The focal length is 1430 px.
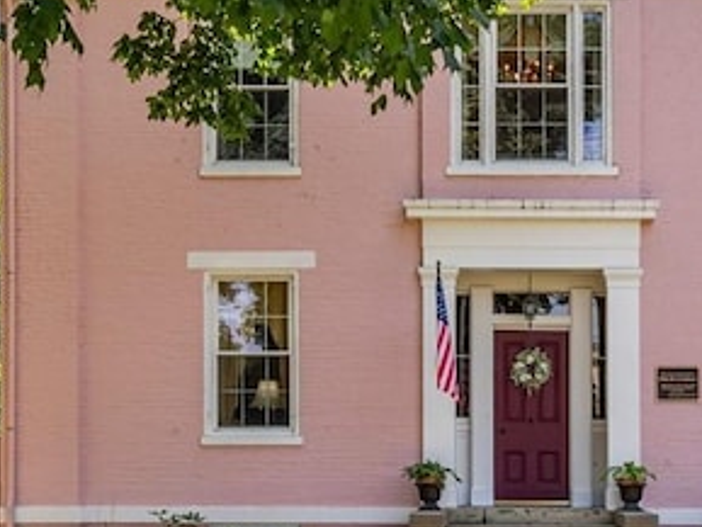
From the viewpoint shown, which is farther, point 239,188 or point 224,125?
point 239,188

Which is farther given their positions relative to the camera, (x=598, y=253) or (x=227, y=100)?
(x=598, y=253)

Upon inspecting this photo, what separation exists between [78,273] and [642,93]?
6.48 metres

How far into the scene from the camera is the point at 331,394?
15.8 m

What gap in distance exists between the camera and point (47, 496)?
628 inches

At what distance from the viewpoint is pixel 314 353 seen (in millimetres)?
15868

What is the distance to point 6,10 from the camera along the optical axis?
16.1 metres

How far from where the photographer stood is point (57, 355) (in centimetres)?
1599

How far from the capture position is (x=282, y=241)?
626 inches

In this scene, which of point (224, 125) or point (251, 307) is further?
point (251, 307)

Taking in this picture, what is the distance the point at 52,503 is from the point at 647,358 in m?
6.64

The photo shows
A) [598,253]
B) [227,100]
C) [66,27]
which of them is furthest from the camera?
[598,253]

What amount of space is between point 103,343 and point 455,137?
14.7ft

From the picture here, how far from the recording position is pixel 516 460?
16.1 metres

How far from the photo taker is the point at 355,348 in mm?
15805

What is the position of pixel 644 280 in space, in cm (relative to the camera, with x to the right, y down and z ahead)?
(321, 19, 1542)

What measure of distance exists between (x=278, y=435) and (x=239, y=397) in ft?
2.06

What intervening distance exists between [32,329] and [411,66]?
29.7ft

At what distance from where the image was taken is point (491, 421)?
16.1 meters

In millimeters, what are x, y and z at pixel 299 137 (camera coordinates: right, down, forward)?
(-558, -1396, 15884)

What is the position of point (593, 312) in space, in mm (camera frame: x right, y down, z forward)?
(2742, 553, 16016)

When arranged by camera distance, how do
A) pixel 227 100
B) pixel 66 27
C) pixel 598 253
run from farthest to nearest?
1. pixel 598 253
2. pixel 227 100
3. pixel 66 27

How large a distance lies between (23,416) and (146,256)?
85.8 inches
